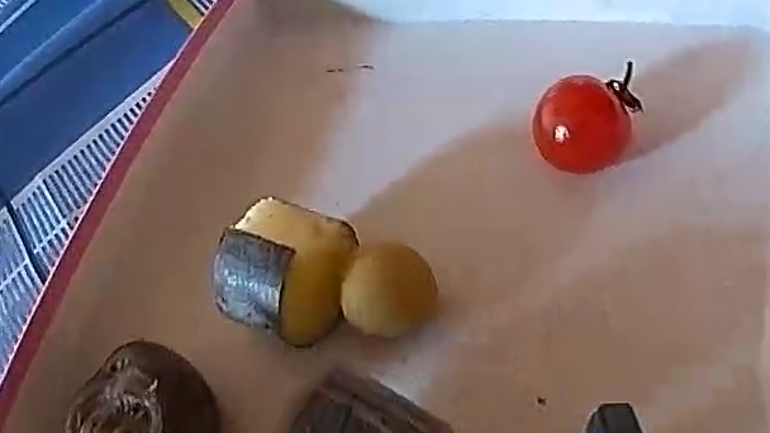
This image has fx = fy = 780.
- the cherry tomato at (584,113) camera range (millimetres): 197
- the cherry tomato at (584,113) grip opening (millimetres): 26
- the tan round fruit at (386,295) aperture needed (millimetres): 23
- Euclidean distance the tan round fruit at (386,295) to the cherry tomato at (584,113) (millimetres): 68
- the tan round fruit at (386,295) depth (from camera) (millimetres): 180
